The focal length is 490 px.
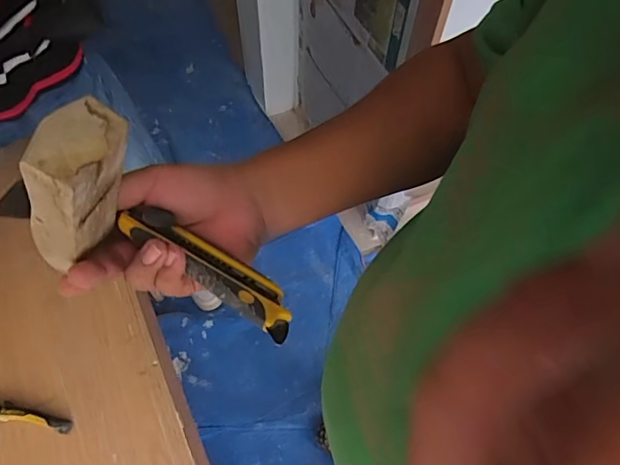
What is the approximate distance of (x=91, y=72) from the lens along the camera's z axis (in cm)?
80.4

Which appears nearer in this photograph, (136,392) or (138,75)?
(136,392)

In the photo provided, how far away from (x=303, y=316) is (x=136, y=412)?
2.536 feet

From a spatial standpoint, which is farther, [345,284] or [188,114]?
[188,114]

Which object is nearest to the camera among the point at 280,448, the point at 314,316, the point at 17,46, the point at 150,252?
the point at 150,252

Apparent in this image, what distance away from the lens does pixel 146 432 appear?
69.8cm

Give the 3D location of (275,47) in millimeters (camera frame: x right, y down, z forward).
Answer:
(-122, -648, 1714)

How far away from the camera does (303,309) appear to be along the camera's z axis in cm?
145.2

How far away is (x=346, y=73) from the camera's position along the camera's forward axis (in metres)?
1.283

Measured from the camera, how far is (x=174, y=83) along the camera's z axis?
6.033ft

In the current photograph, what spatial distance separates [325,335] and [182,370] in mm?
414

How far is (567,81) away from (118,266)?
0.949 feet

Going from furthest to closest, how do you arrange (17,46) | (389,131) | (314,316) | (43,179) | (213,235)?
(314,316) > (17,46) > (389,131) > (213,235) > (43,179)

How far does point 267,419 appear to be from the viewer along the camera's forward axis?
1322 millimetres

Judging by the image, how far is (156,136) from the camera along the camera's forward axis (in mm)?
1767

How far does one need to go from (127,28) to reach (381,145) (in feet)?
5.364

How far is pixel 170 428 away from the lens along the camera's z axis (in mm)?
705

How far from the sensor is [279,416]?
1327mm

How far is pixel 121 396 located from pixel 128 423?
0.041 metres

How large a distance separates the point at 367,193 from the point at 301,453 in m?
1.072

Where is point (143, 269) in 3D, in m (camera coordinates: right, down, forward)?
(-0.106, 0.023, 0.312)

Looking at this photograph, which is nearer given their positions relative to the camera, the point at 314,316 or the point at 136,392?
the point at 136,392

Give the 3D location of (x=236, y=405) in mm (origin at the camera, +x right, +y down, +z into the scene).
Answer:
(-202, 472, 1337)
